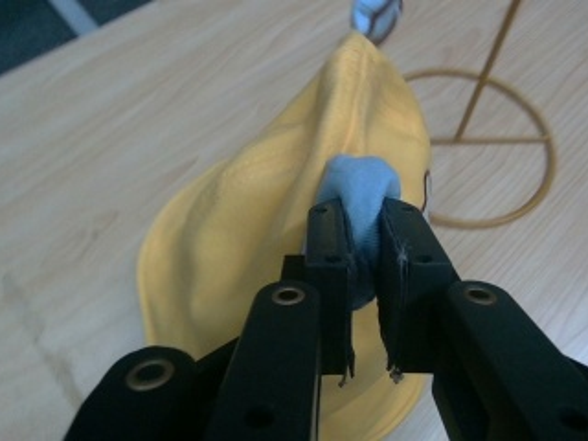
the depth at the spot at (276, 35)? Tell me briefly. Estimated at 388 mm.
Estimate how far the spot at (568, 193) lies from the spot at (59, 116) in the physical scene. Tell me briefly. I'd say 423 mm.
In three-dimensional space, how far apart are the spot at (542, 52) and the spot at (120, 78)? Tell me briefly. Somewhere around 395 mm.
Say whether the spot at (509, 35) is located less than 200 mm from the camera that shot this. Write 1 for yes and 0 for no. 0
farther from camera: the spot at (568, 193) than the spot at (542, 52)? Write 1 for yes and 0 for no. 0
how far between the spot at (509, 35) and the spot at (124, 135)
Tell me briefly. Close to 370 mm.
